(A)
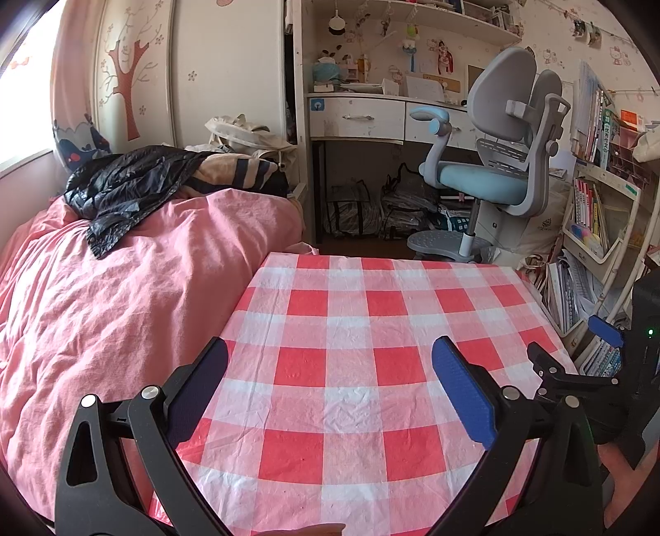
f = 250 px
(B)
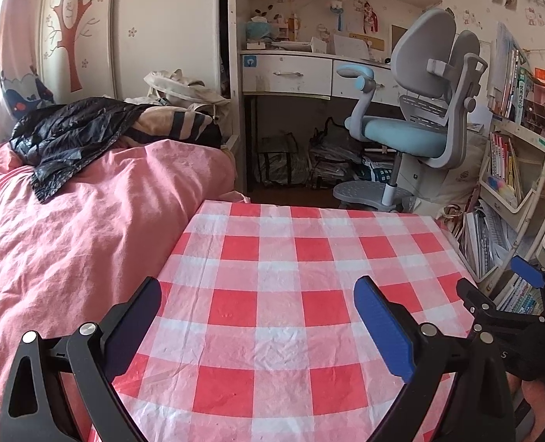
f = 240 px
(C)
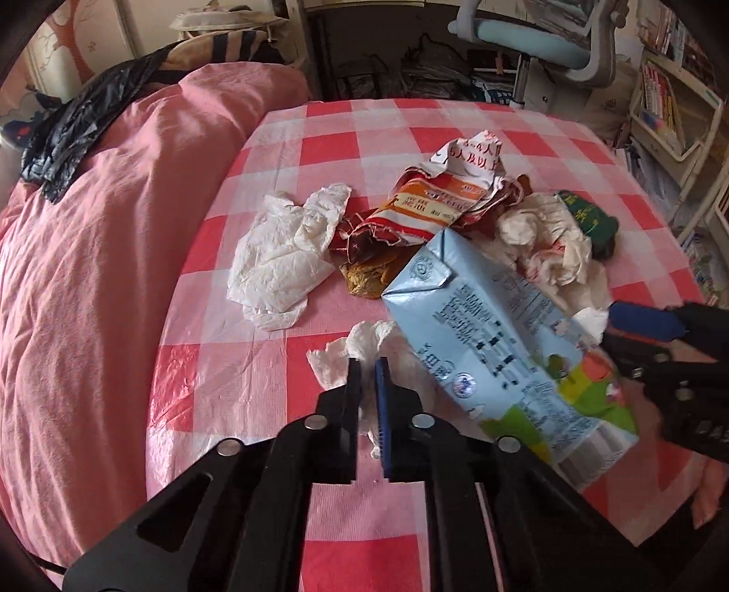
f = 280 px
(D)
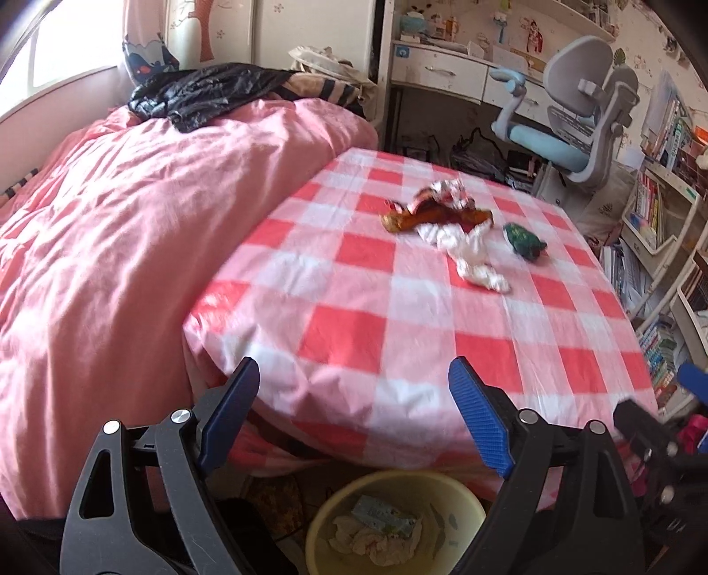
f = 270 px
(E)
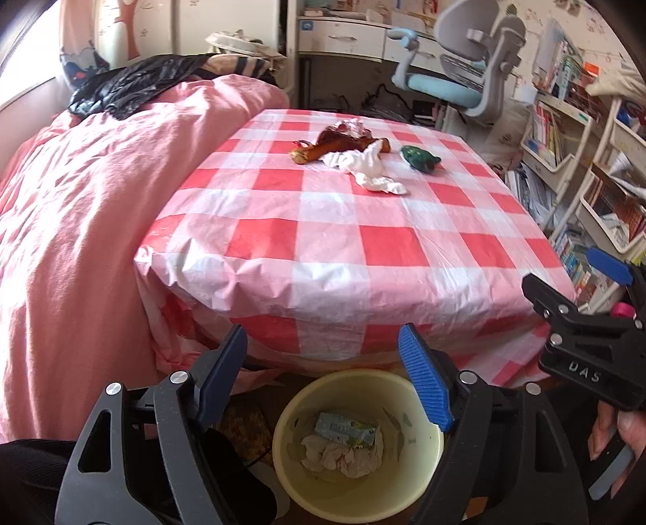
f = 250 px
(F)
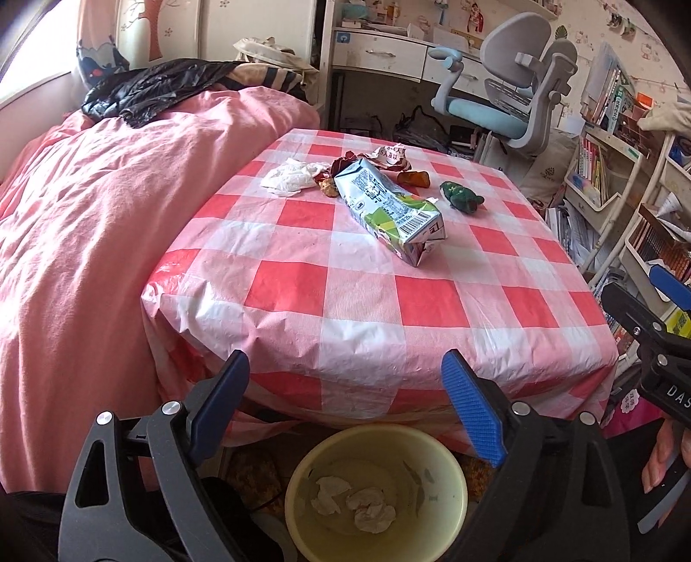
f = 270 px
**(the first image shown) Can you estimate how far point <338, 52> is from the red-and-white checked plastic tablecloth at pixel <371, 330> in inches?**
62.3

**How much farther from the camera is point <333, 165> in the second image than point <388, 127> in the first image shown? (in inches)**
18.2

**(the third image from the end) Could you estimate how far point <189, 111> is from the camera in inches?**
17.5

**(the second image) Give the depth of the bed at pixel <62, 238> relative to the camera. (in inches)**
10.3

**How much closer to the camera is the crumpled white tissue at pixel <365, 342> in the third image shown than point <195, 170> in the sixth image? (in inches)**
6.2

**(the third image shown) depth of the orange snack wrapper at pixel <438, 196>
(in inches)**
5.6

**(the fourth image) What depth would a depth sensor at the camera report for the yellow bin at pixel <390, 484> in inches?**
11.2

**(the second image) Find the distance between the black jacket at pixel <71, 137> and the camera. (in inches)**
18.8

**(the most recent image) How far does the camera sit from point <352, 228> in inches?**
10.4

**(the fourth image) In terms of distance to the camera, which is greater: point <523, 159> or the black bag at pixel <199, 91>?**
point <523, 159>

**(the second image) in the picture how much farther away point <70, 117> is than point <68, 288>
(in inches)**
15.0

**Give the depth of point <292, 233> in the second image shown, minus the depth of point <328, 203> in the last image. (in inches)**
4.0

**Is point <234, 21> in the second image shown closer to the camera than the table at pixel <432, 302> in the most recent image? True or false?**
False

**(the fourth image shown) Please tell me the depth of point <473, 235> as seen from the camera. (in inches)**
9.7

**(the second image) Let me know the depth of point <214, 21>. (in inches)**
29.3

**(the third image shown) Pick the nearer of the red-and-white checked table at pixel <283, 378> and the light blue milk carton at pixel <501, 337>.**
light blue milk carton

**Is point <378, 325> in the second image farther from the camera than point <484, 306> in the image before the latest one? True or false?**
False

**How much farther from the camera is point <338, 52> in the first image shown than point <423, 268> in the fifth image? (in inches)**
36.1

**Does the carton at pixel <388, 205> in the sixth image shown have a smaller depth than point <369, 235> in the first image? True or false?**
True

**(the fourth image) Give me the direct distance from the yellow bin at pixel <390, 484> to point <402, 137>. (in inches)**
66.4

